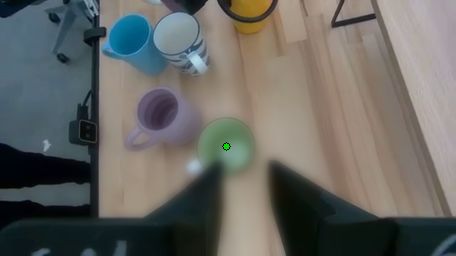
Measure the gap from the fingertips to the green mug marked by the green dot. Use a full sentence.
The green mug marked by the green dot lies roughly 324 mm from the fingertips.
